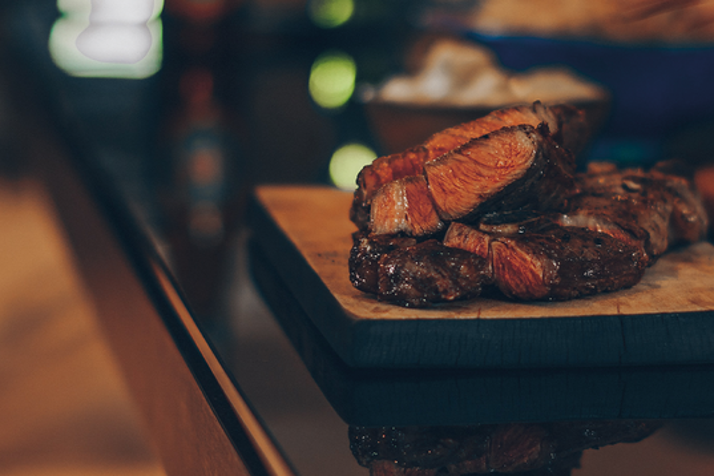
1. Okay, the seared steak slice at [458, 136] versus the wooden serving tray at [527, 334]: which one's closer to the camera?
the wooden serving tray
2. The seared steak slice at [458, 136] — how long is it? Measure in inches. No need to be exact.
approx. 5 in
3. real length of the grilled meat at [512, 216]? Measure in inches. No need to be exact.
approx. 6 in
